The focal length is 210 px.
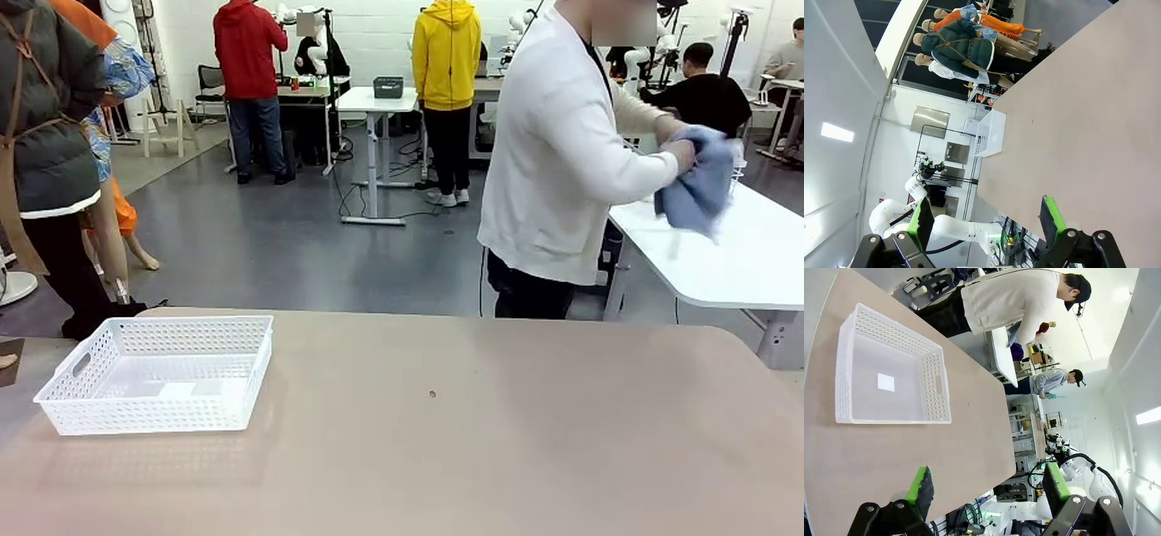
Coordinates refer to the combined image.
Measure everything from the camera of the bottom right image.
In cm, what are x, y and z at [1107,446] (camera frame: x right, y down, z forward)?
(289.1, 100.7, 405.2)

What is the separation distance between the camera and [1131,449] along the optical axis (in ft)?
9.867

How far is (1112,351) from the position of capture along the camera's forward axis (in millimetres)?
3255

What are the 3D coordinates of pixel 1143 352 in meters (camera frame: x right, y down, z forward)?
(2.160, -0.680, 2.083)

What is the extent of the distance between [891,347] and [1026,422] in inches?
143.98

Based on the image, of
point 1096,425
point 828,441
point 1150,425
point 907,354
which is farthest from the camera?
point 1096,425

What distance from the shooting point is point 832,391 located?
0.292 m

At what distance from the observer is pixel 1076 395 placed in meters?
4.459

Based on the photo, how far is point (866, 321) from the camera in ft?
1.095

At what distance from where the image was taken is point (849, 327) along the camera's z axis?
284mm

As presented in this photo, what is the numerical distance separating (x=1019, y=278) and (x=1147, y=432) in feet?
9.498

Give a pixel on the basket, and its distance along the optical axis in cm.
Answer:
[938,386], 53.7 cm

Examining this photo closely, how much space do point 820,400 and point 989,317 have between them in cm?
98.4

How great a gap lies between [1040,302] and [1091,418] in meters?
4.120

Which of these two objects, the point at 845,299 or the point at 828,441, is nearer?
the point at 828,441

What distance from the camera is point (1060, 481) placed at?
110mm

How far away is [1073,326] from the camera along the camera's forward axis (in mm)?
3865

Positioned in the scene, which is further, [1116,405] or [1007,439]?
[1116,405]
